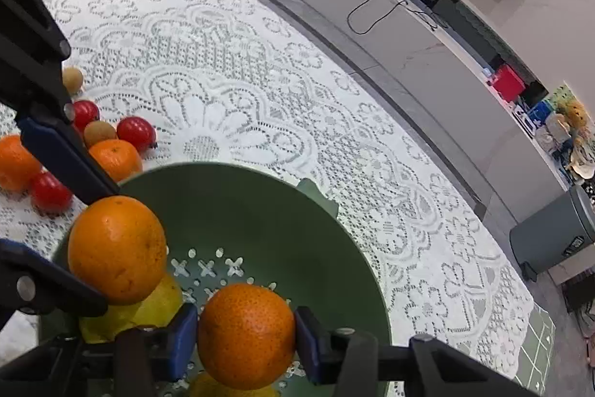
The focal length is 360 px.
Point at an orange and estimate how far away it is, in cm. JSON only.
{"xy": [245, 324], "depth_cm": 12.6}
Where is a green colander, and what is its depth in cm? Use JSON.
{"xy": [234, 224], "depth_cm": 25.2}
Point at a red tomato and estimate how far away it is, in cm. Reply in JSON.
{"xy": [135, 130], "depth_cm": 28.0}
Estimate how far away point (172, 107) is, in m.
0.337
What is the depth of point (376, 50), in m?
1.467
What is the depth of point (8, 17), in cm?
8.4
